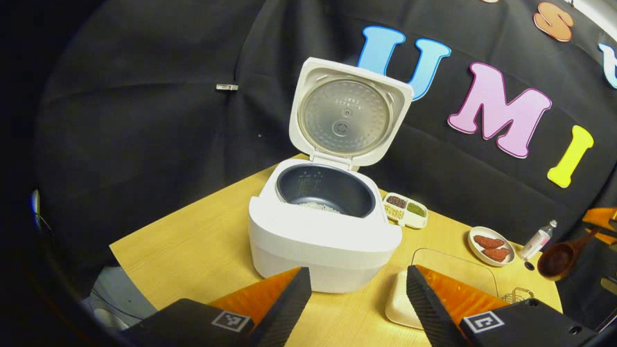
Query: how much deeper in the frame is point (238, 216) than point (403, 301)
No need to be exact. Answer in a sentence.
Result: Point (238, 216) is 203 mm farther back.
Query: Work out how far point (301, 276) is from the camera's viewpoint. No need to be exact. Tell me briefly.
Result: About 138 mm.
Query: Tell me if point (426, 317) is beyond 49 mm from the camera. (yes/no)
Result: yes
Query: How far is point (199, 34) from me, looking through this camera? No need to be exact. Answer in a sentence.
Result: It's 595 mm away.
Query: distance between point (497, 152) and point (238, 216)? No need to be exact. Answer in a sentence.
Result: It's about 853 mm.
